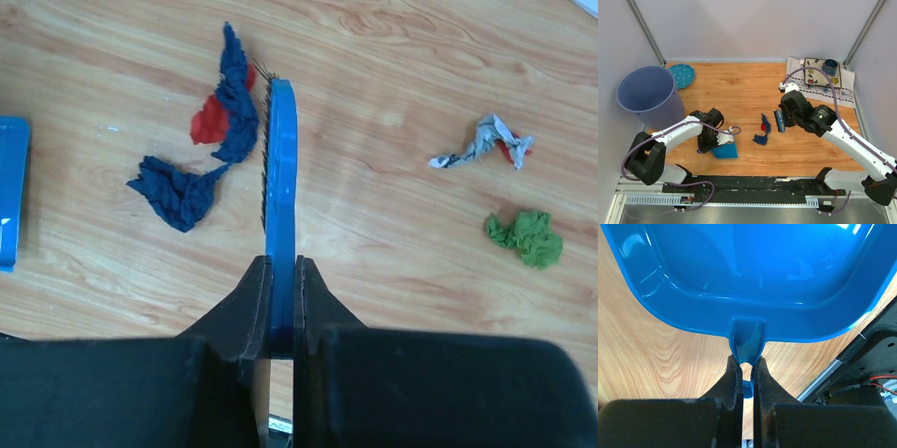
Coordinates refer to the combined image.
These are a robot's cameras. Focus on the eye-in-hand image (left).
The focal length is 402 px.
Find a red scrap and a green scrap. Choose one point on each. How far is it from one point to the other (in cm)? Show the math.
Red scrap: at (209, 121), depth: about 33.5 cm
Green scrap: at (529, 238), depth: about 33.1 cm
Offset in the image plane: about 28.4 cm
Depth offset = 33.5 - 33.1 = 0.4 cm
Total distance = sqrt(offset in the image plane^2 + depth offset^2) = sqrt(28.4^2 + 0.4^2) = 28.4 cm
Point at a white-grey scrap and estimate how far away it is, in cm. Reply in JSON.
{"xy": [483, 140], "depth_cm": 33.0}
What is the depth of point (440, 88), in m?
0.342
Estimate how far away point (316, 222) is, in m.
0.357
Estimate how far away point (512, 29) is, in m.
0.336
